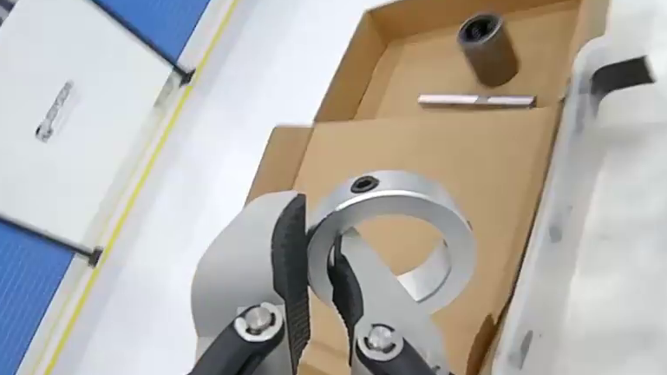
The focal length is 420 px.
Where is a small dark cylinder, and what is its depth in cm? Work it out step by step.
Position in the image: (483, 38)
Opposite edges: (472, 17), (505, 83)
Apparent span = √((505 - 472)² + (83 - 17)²) = 74 px
True span ≈ 8.4 cm
Distance from the camera = focal length × true span / apparent span = 420 × 8.4 / 74 = 47.7 cm
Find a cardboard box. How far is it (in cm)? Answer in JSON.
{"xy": [491, 159], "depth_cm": 38.9}
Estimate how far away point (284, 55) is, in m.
2.279
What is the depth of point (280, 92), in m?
2.141
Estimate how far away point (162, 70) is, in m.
2.918
